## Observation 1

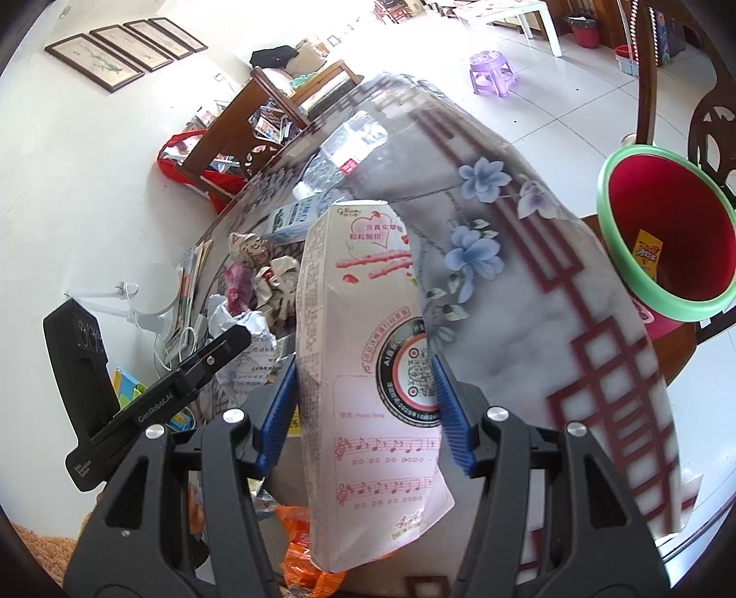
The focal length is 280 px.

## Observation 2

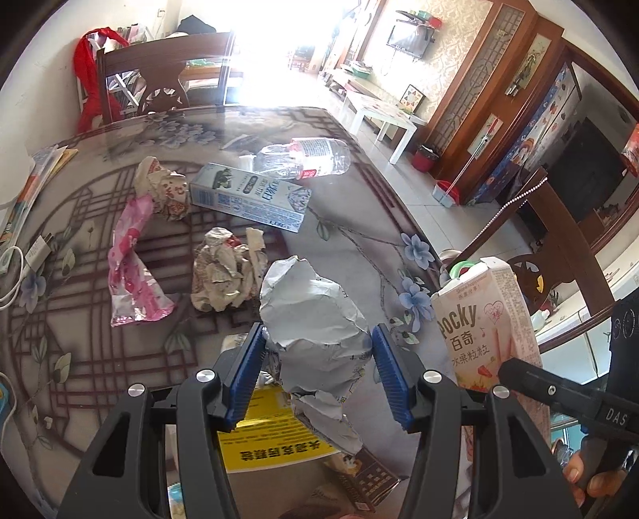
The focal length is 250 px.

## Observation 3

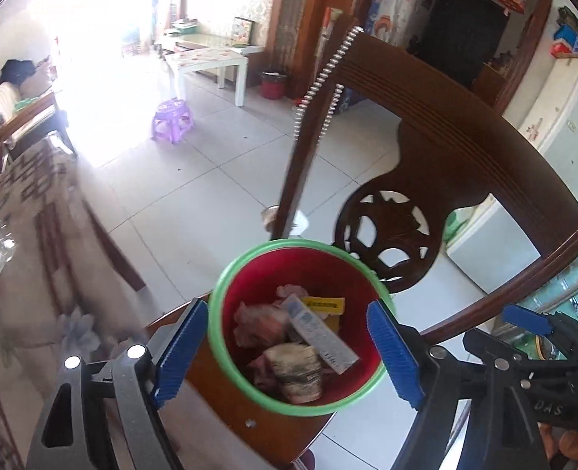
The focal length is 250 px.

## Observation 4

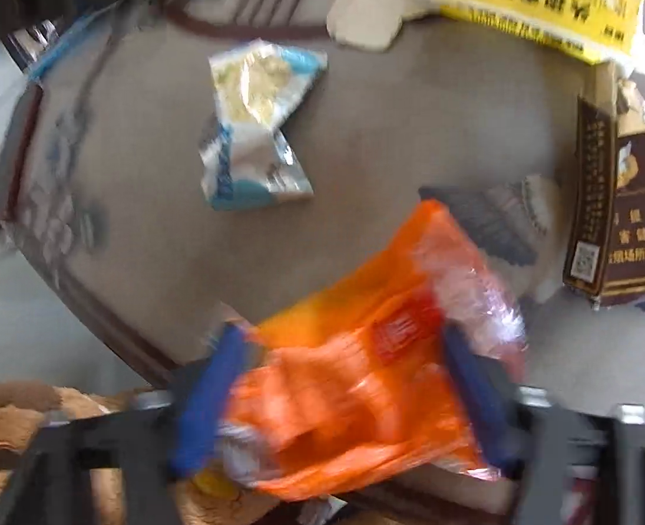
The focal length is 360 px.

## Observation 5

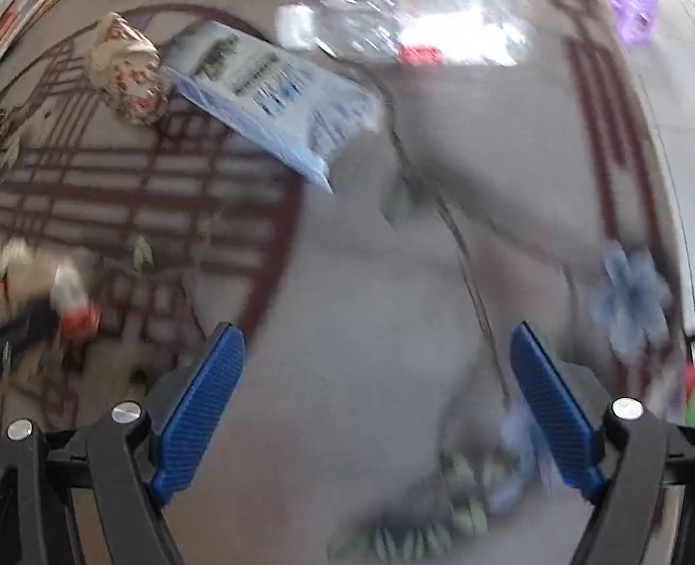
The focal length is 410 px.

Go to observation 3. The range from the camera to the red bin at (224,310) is 0.287 m.
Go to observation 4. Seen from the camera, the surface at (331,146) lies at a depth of 0.154 m.
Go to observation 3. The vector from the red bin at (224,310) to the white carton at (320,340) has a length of 0.144 m.
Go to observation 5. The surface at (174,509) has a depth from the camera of 0.187 m.
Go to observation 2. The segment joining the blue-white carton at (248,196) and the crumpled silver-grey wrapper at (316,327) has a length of 0.214 m.
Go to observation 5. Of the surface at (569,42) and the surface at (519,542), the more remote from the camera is the surface at (569,42).
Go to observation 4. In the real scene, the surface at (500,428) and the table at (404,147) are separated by 0.114 m, point to point.
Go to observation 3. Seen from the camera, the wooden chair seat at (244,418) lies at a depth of 0.387 m.
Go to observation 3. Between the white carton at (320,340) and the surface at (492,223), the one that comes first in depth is the white carton at (320,340).
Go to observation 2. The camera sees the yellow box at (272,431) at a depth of 0.141 m.
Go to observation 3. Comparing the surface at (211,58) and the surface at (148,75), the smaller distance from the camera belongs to the surface at (211,58).
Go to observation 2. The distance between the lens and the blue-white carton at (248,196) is 0.269 m.
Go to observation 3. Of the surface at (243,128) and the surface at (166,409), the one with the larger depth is the surface at (243,128).
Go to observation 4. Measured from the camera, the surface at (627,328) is 0.105 m away.
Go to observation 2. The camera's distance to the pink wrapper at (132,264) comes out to 0.195 m.
